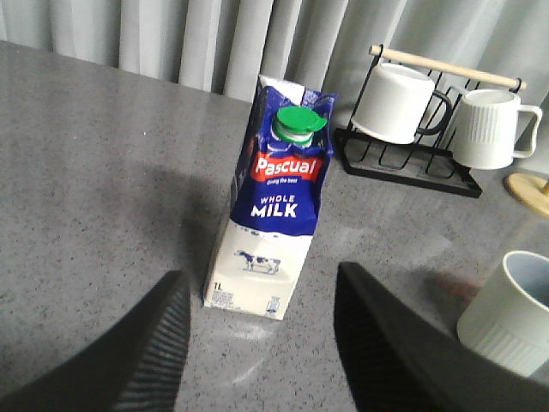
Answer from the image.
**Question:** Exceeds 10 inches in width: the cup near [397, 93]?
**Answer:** no

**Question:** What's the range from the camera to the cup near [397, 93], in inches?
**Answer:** 22.4 inches

